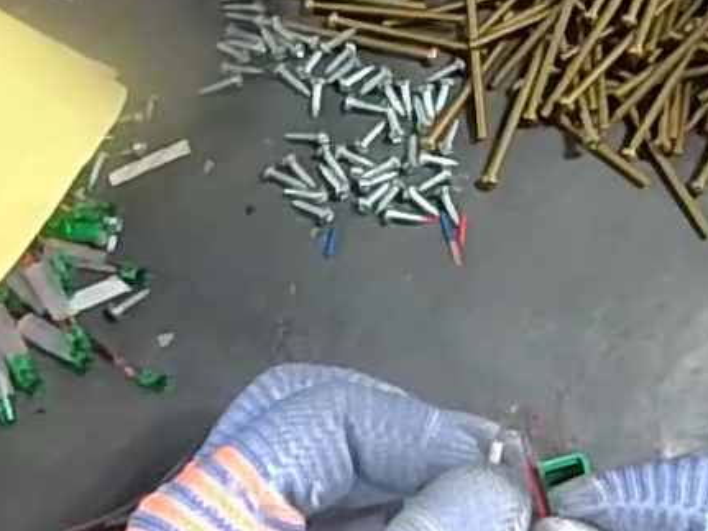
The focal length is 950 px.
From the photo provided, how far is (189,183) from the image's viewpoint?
323 mm

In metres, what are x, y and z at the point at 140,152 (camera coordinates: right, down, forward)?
(-0.071, -0.039, 0.325)

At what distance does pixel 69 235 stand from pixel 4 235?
0.019 m

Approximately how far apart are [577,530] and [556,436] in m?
0.093

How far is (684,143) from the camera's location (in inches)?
12.31

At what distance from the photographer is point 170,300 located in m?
0.311

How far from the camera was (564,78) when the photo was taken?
1.034ft

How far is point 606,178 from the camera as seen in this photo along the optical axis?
0.314 metres

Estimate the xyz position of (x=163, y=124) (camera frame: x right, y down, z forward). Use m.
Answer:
(-0.064, -0.049, 0.329)

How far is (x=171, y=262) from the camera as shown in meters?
0.316

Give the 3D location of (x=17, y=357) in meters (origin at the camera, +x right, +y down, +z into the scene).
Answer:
(-0.100, 0.026, 0.304)

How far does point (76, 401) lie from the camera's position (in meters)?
0.304

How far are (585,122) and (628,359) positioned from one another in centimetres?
7.9

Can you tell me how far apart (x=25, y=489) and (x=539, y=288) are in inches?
6.54

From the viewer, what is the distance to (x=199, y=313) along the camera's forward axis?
0.310 m

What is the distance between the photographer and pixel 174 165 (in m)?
0.325

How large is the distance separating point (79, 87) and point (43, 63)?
1.6 cm

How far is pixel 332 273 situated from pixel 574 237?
0.080 m
